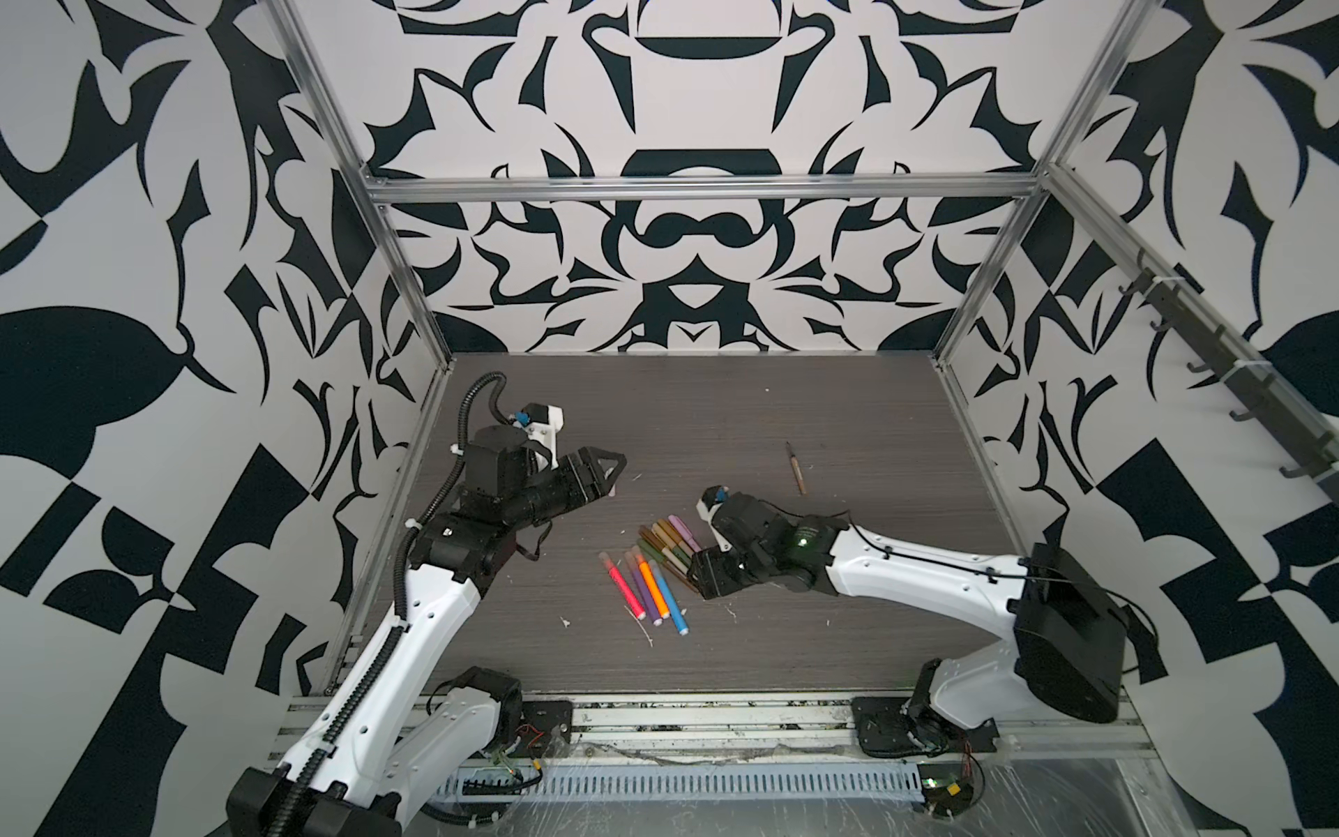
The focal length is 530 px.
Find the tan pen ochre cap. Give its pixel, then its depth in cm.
(796, 466), 103.0 cm
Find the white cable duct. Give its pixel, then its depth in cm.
(681, 780), 71.3 cm
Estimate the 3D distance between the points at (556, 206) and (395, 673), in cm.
82.7
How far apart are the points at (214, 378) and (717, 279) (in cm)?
84.2
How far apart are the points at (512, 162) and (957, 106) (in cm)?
75.2
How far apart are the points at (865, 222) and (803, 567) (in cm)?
73.5
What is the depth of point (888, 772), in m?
0.720
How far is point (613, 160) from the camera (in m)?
0.930
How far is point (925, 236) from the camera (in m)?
1.053
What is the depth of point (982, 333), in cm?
114.3
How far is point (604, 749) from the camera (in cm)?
73.5
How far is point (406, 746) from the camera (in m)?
0.522
